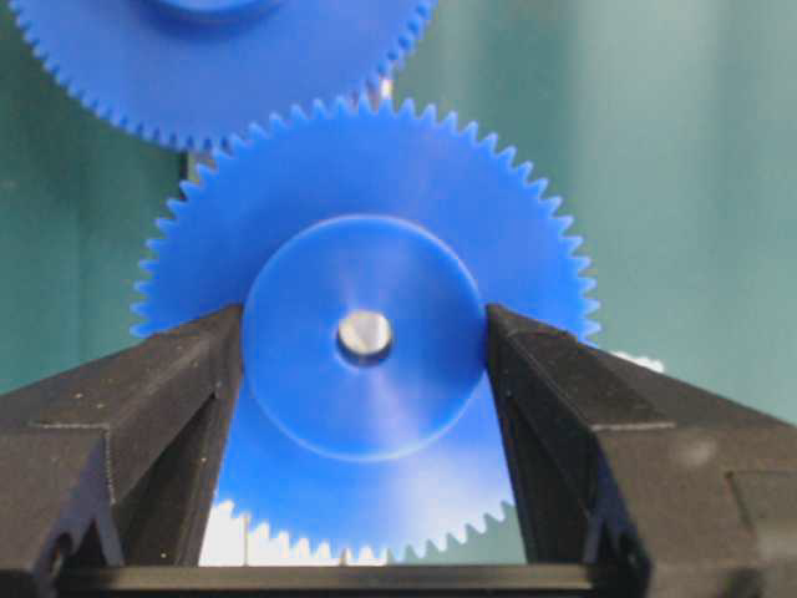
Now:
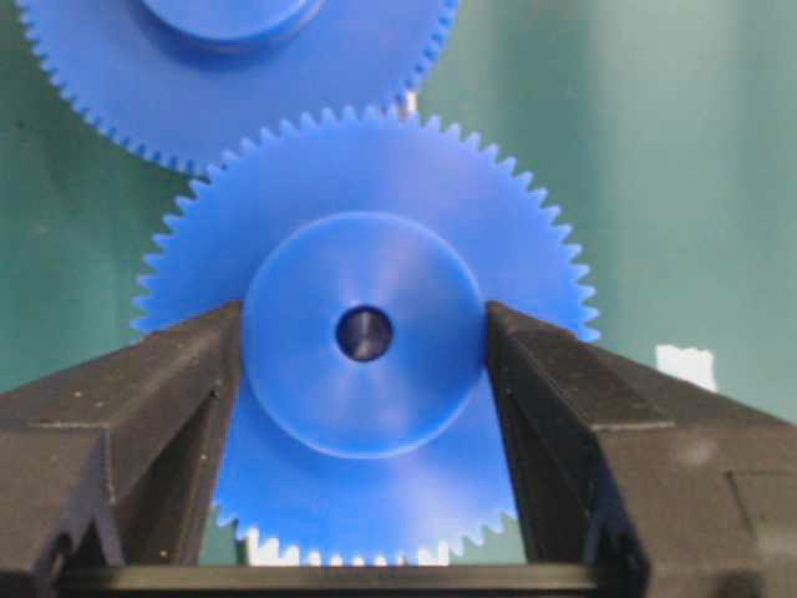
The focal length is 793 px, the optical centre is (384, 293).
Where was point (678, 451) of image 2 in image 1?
on the gripper
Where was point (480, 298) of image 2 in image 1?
moved
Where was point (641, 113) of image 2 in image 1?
hidden
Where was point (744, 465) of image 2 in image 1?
on the gripper
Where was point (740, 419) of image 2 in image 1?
on the gripper
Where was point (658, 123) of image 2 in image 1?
hidden
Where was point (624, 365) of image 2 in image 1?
on the gripper
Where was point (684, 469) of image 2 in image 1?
on the gripper
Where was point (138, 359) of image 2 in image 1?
on the gripper
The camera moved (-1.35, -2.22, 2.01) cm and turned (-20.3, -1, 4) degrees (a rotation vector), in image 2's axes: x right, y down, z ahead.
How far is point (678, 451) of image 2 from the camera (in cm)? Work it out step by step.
Match in image 1: it moves with the camera, so can't triangulate
Depth by eye ≈ 9.2 cm
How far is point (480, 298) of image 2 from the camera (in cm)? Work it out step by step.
Match in image 1: it moved, so can't triangulate
Depth by eye ≈ 15.4 cm
